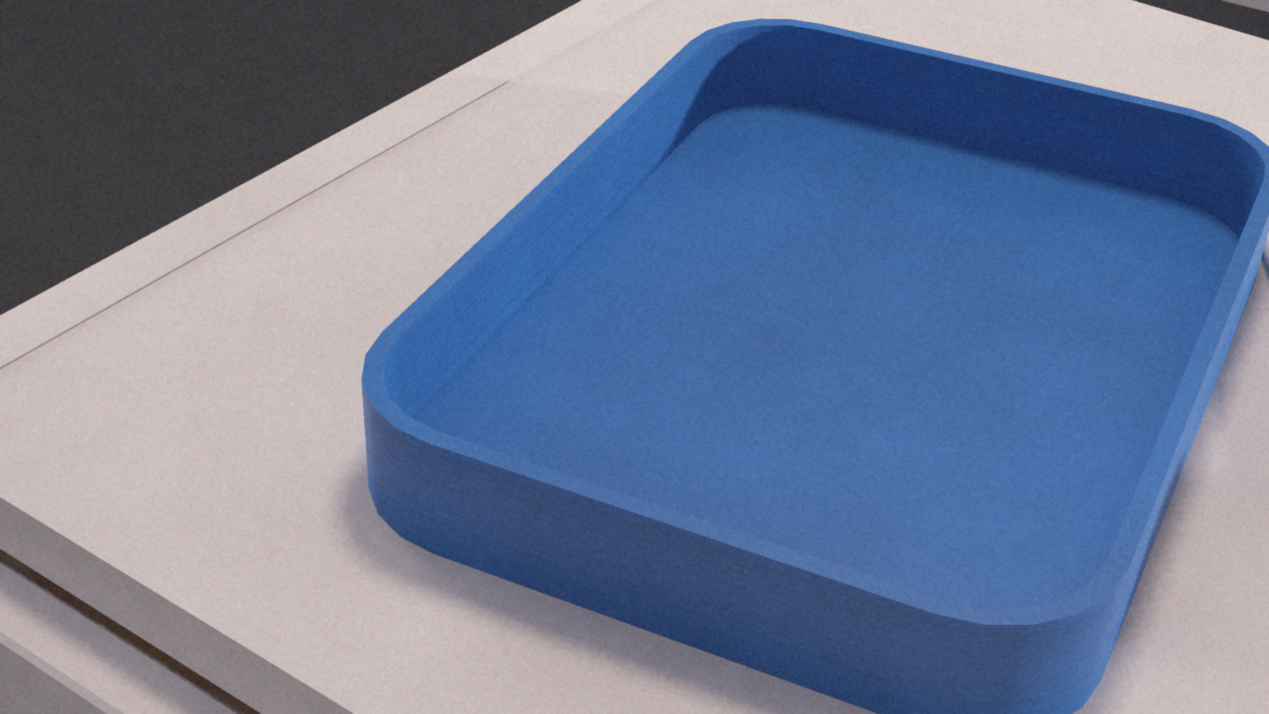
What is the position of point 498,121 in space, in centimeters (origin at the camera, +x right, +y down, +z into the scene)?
(-2.9, -5.0, 39.4)

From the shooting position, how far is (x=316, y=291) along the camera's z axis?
1.115 feet

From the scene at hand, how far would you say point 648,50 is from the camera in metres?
0.424

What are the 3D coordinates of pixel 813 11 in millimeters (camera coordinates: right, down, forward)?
(43, -82, 443)

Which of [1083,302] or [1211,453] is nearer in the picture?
[1211,453]

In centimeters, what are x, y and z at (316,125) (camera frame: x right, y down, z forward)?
(-47.7, -34.8, 279.7)

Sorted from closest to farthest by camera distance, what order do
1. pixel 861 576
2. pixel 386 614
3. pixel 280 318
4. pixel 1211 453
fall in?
pixel 861 576, pixel 386 614, pixel 1211 453, pixel 280 318

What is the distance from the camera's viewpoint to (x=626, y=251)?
34.8 cm

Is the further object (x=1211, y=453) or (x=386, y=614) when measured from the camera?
(x=1211, y=453)

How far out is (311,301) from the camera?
13.27 inches

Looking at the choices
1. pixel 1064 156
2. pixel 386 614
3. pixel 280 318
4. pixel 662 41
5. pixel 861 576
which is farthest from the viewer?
pixel 662 41

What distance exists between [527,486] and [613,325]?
0.068 metres

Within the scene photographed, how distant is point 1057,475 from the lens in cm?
29.8

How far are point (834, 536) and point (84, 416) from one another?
4.91 inches

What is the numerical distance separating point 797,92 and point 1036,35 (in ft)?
0.245

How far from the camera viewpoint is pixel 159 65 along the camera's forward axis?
293.8 cm

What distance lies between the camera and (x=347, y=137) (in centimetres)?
38.6

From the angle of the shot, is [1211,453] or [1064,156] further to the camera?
[1064,156]

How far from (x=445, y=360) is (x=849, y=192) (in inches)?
3.94

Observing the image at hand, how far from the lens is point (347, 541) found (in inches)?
11.20

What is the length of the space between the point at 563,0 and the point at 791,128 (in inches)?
112.22

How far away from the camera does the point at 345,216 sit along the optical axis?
361 millimetres

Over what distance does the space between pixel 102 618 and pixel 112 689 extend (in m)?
0.063
